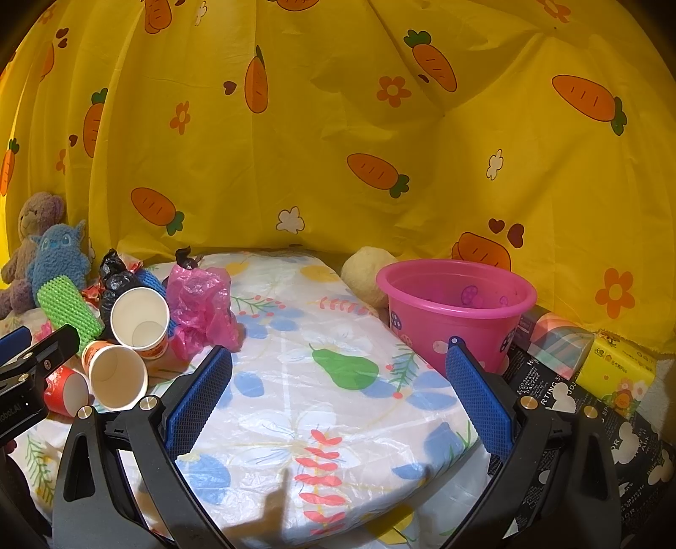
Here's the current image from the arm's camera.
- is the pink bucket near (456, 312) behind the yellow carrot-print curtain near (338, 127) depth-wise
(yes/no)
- No
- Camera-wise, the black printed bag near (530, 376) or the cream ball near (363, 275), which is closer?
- The black printed bag
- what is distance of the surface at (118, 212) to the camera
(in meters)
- About 0.442 m
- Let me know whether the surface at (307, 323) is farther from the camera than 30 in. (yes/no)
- No
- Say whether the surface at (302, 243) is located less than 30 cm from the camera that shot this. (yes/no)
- No
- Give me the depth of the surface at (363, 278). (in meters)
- About 0.548 m
